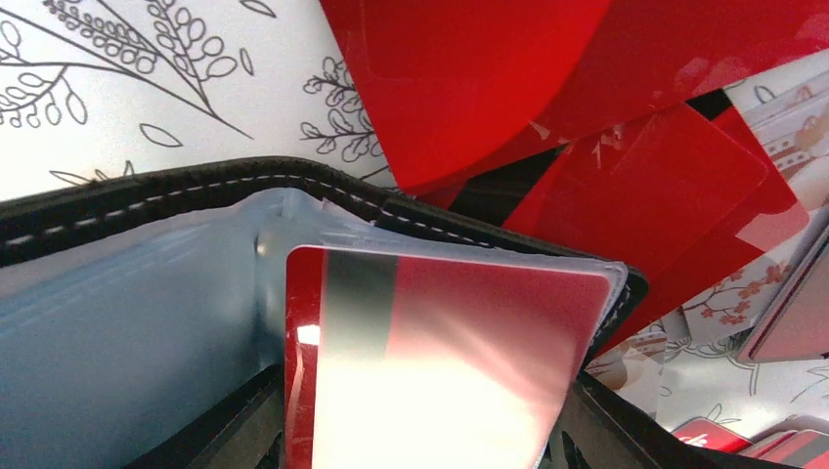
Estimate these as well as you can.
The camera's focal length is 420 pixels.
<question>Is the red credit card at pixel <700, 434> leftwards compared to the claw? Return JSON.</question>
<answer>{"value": false}</answer>
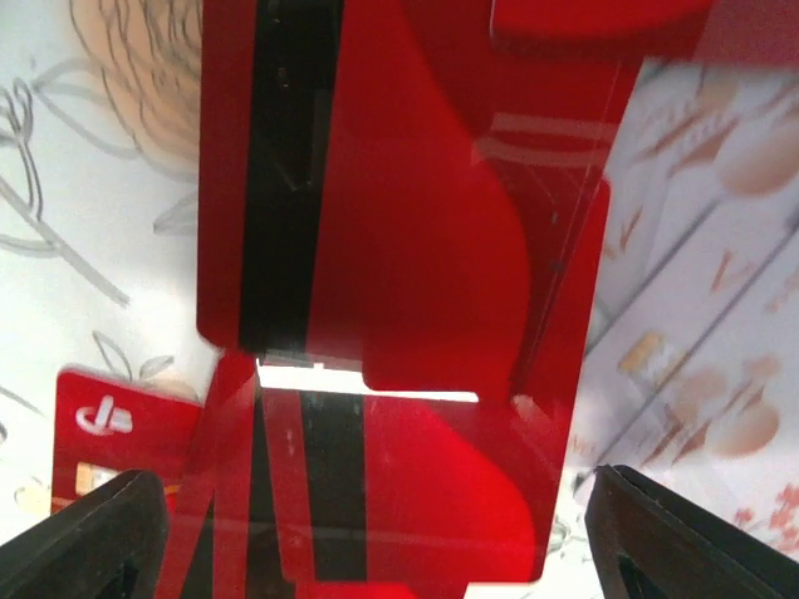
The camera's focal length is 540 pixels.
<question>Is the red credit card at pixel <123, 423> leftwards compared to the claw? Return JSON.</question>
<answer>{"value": true}</answer>
